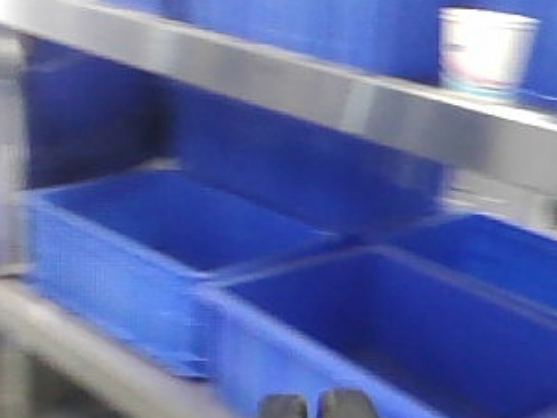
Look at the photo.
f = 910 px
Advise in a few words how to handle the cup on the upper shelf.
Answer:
Grip gently, keep it upright.
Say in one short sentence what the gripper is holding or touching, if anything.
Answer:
The gripper doesn't appear to be holding anything.
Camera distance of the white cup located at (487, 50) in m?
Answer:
0.86
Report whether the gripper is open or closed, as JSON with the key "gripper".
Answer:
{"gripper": "closed"}
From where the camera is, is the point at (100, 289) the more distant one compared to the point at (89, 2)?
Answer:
yes
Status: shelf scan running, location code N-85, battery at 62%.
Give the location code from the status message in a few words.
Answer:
N-85
